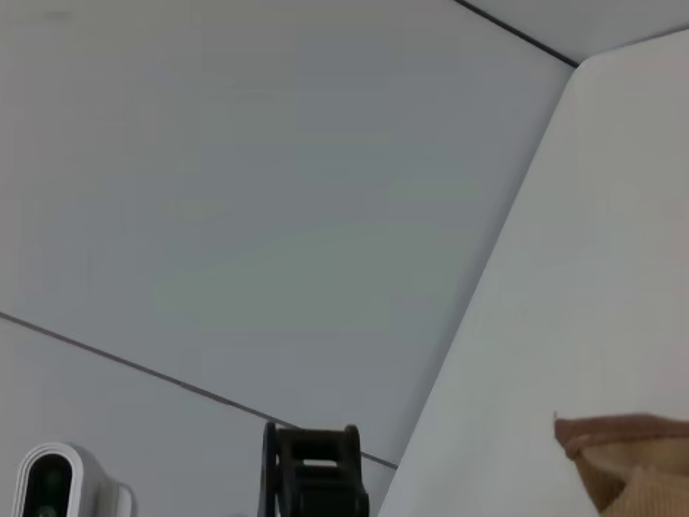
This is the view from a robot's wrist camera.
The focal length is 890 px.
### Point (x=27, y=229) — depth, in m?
0.703

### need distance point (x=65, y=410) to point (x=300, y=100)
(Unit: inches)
12.8

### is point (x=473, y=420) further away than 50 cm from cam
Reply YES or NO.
YES

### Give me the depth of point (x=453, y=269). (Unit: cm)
80.0

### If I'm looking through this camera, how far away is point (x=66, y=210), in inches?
27.9

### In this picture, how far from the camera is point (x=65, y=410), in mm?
728

